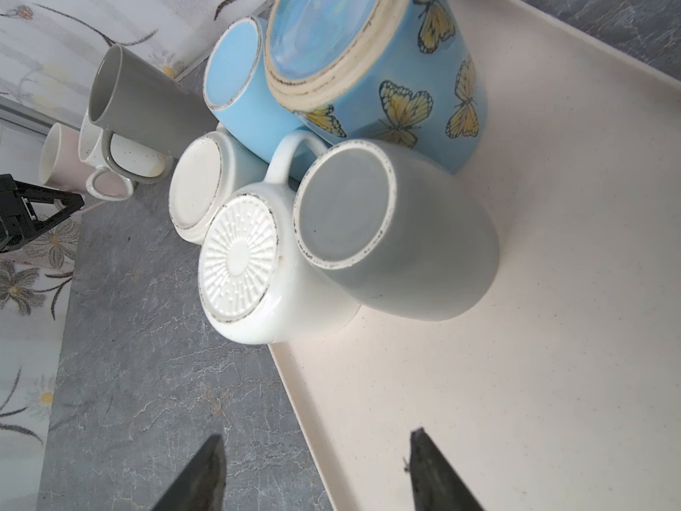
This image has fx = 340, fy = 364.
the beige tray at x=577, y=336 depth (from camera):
172 mm
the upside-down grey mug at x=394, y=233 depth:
126 mm
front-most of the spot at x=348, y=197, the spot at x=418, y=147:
The spot at x=348, y=197
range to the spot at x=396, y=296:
151 mm
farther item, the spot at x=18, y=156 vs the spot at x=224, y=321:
The spot at x=18, y=156
